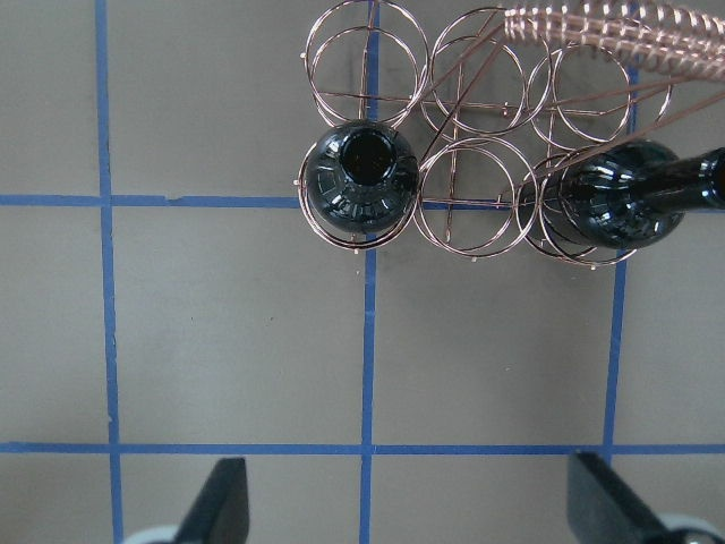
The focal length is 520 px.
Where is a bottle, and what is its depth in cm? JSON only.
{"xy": [360, 172], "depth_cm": 23.1}
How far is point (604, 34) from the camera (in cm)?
16.0
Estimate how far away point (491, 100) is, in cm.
47.8
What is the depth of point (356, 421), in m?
0.51
